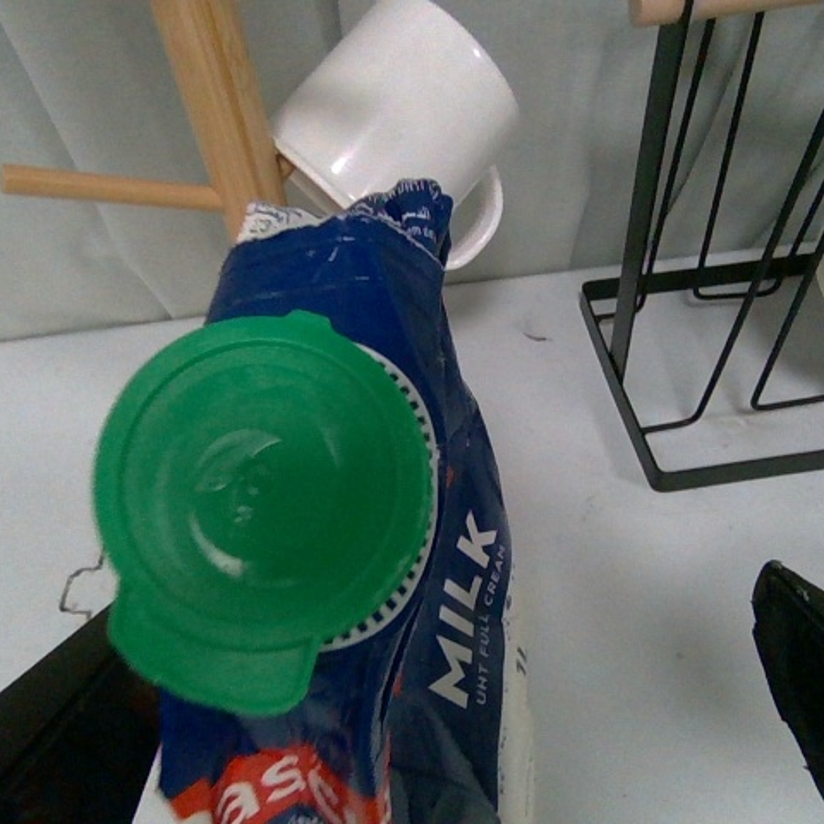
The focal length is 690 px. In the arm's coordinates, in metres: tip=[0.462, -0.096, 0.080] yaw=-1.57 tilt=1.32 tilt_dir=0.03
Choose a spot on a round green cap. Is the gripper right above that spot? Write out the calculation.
Round green cap: pixel (265, 471)
Where the gripper would land: (458, 637)
Error right in the picture ≈ -0.017 m
Error up in the picture ≈ -0.018 m (measured in the arm's xy plane; from this camera angle, the point appears above the landing spot)
Picture right, in the arm's axes = (cos(yaw), sin(yaw)) = (cos(-1.57), sin(-1.57)) = (0.001, -1.000)
Picture up, in the arm's axes = (-sin(yaw), cos(yaw)) = (1.000, 0.001)
Move = error right × picture right + error up × picture up = -0.017 × (0.001, -1.000) + (-0.018) × (1.000, 0.001) = (-0.018, 0.017) m
Target = tip + move = (0.462, -0.096) + (-0.018, 0.017) = (0.444, -0.079) m
Length of the move = √((-0.018)² + 0.017²) = 0.025 m
Lined up (within 0.02 m)? 0.025 ≥ 0.02, so no
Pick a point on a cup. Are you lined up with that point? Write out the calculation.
Cup: pixel (405, 102)
Where the gripper would land: (458, 637)
Error right in the picture ≈ -0.007 m
Error up in the picture ≈ 0.163 m
Picture right, in the arm's axes = (cos(yaw), sin(yaw)) = (cos(-1.57), sin(-1.57)) = (0.001, -1.000)
Picture up, in the arm's axes = (-sin(yaw), cos(yaw)) = (1.000, 0.001)
Move = error right × picture right + error up × picture up = -0.007 × (0.001, -1.000) + 0.163 × (1.000, 0.001) = (0.163, 0.007) m
Target = tip + move = (0.462, -0.096) + (0.163, 0.007) = (0.625, -0.089) m
Length of the move = √(0.163² + 0.007²) = 0.163 m
Lined up (within 0.02 m)? 0.163 ≥ 0.02, so no
